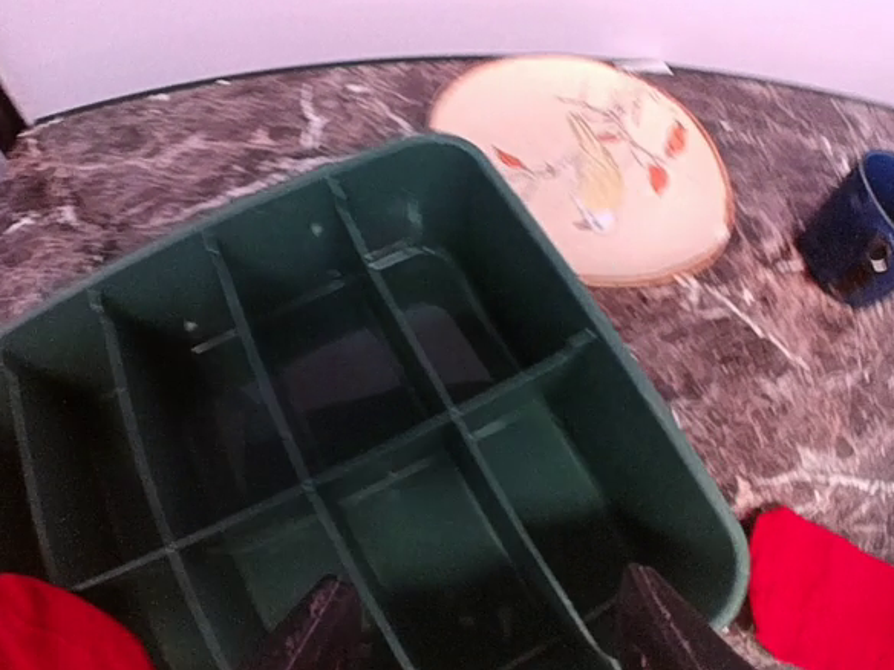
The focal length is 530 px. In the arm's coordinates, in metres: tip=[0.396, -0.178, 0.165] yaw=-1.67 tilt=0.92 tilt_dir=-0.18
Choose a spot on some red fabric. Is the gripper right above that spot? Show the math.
Red fabric: pixel (100, 658)
Where the gripper would land: (451, 586)
Offset right in the image ~ -0.130 m
Offset up in the image ~ -0.042 m
Image right, in the arm's axes = (cos(yaw), sin(yaw)) = (cos(-1.67), sin(-1.67)) = (-0.099, -0.995)
Image up, in the arm's axes = (-sin(yaw), cos(yaw)) = (0.995, -0.099)
Move = offset right * image right + offset up * image up = -0.130 * (-0.099, -0.995) + (-0.042) * (0.995, -0.099) = (-0.029, 0.134) m
Target = tip + move = (0.396, -0.178) + (-0.029, 0.134) = (0.367, -0.044) m
Length of the move = sqrt((-0.029)**2 + 0.134**2) = 0.137 m
Lined up (within 0.02 m)? 0.137 >= 0.02, so no
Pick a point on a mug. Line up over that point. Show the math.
Mug: pixel (859, 256)
Where the gripper would land: (451, 586)
Offset right in the image ~ 0.251 m
Offset up in the image ~ 0.165 m
Image right, in the arm's axes = (cos(yaw), sin(yaw)) = (cos(-1.67), sin(-1.67)) = (-0.099, -0.995)
Image up, in the arm's axes = (-sin(yaw), cos(yaw)) = (0.995, -0.099)
Move = offset right * image right + offset up * image up = 0.251 * (-0.099, -0.995) + 0.165 * (0.995, -0.099) = (0.139, -0.266) m
Target = tip + move = (0.396, -0.178) + (0.139, -0.266) = (0.535, -0.444) m
Length of the move = sqrt(0.139**2 + (-0.266)**2) = 0.300 m
Lined up before moving (within 0.02 m)? 0.300 >= 0.02, so no
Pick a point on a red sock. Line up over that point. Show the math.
Red sock: pixel (842, 615)
Where the gripper would land: (451, 586)
Offset right in the image ~ 0.220 m
Offset up in the image ~ -0.044 m
Image right, in the arm's axes = (cos(yaw), sin(yaw)) = (cos(-1.67), sin(-1.67)) = (-0.099, -0.995)
Image up, in the arm's axes = (-sin(yaw), cos(yaw)) = (0.995, -0.099)
Move = offset right * image right + offset up * image up = 0.220 * (-0.099, -0.995) + (-0.044) * (0.995, -0.099) = (-0.066, -0.215) m
Target = tip + move = (0.396, -0.178) + (-0.066, -0.215) = (0.330, -0.393) m
Length of the move = sqrt((-0.066)**2 + (-0.215)**2) = 0.225 m
Lined up before moving (within 0.02 m)? 0.225 >= 0.02, so no
